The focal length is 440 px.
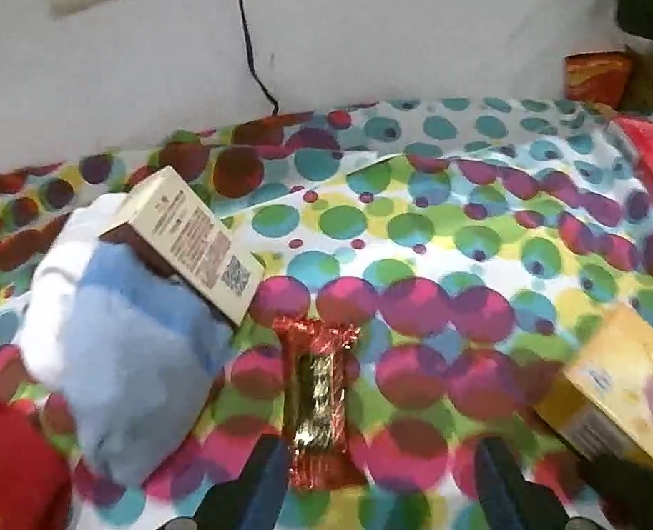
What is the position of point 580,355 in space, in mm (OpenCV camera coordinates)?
(86, 29, 129)

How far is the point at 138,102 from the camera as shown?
23.2 cm

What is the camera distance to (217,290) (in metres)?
0.158

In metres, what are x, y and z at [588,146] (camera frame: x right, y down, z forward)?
(0.183, -0.092, 0.268)

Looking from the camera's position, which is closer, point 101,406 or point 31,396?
point 101,406

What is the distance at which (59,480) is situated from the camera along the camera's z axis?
12.1 cm

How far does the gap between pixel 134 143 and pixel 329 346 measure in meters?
0.187

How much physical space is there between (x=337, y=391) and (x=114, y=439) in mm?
77

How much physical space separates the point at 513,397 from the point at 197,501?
0.126m

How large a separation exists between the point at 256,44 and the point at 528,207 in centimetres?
18.0

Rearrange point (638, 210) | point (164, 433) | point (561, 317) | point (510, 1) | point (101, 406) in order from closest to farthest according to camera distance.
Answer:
point (101, 406) < point (164, 433) < point (561, 317) < point (638, 210) < point (510, 1)

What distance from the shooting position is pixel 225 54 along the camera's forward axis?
23.0 centimetres

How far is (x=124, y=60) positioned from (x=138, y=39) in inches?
0.56

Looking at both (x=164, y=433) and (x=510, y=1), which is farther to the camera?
(x=510, y=1)

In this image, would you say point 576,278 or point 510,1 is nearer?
point 576,278

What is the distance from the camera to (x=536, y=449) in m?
0.140

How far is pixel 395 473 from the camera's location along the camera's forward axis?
0.455 feet

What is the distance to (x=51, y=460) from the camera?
12.0 centimetres

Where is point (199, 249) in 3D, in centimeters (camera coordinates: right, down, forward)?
(-4.5, -0.6, 15.4)

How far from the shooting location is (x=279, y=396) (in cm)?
16.0

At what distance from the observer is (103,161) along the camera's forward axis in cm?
24.1

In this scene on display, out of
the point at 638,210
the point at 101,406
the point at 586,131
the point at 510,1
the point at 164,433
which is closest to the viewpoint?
the point at 101,406

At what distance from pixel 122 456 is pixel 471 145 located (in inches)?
9.93
